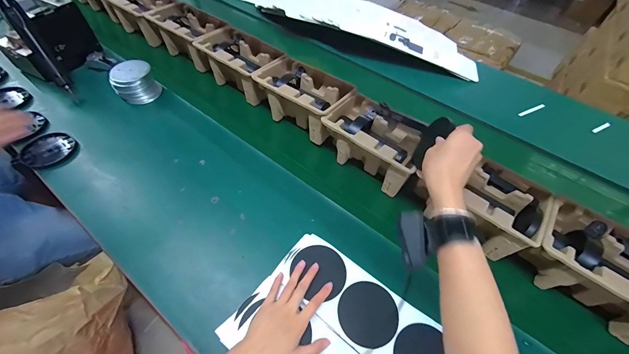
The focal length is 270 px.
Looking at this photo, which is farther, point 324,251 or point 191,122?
point 191,122

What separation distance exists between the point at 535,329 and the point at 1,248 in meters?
1.19

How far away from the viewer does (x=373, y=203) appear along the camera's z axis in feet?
2.01

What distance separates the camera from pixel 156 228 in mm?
523

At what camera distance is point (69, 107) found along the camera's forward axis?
68.9cm

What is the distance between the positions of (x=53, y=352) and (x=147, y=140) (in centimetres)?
53.2

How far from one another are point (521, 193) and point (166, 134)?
775 mm

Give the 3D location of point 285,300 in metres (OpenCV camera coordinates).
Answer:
(-0.046, 0.192, 0.426)

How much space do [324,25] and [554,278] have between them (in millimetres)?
960

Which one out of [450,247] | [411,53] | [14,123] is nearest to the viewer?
[450,247]

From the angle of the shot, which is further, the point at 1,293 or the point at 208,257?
the point at 1,293

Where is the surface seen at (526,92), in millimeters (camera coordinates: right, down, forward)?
(688, -273, 890)

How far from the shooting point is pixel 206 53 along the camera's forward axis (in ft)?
2.39

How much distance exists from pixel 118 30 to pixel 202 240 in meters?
0.93

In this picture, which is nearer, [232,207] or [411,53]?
[232,207]

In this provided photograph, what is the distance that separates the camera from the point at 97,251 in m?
0.76

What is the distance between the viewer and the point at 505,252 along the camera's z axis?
0.50 metres

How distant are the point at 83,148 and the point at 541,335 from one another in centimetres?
106.0

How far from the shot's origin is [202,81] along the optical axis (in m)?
0.85

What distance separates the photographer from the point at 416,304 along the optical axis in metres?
0.47

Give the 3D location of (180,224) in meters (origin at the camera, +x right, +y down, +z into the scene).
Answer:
(-0.261, 0.093, 0.534)

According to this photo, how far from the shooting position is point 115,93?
2.362 feet

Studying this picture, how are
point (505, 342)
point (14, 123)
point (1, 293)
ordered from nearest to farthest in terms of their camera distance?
point (505, 342) → point (14, 123) → point (1, 293)
